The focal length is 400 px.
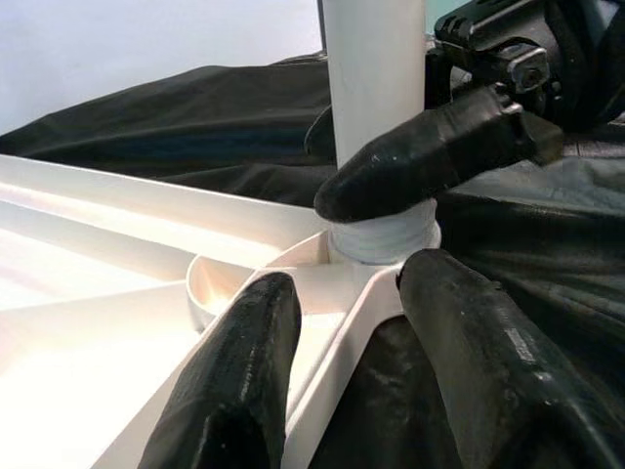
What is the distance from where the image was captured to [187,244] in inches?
9.33

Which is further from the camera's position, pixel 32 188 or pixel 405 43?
pixel 32 188

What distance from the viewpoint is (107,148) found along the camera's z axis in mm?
366

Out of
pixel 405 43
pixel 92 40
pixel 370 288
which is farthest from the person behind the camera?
pixel 92 40

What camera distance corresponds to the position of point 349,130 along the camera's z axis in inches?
5.71

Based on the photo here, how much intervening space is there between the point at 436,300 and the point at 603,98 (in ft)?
0.344

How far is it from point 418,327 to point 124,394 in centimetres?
12.8

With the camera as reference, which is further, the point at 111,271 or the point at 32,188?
the point at 32,188

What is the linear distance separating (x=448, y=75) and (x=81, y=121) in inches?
15.96

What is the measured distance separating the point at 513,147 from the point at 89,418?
0.181 metres

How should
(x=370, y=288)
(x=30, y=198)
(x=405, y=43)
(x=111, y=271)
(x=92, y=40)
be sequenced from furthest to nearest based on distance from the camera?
(x=92, y=40)
(x=30, y=198)
(x=111, y=271)
(x=370, y=288)
(x=405, y=43)

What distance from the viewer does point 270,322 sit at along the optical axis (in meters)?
0.073

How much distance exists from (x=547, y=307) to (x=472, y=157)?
0.085 metres

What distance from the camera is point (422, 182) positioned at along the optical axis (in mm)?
131

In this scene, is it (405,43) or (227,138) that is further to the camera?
(227,138)

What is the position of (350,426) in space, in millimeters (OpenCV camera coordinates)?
(12, 68, 141)

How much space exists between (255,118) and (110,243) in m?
0.176

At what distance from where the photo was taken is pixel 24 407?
0.527ft

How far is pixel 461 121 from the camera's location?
0.411ft

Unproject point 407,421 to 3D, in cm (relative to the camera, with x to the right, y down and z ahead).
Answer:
(3.2, 6.6, 14.0)

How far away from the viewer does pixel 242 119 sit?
351mm

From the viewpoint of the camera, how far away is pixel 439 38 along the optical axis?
0.148m

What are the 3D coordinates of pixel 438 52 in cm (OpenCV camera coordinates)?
(4.7, -6.9, 15.1)
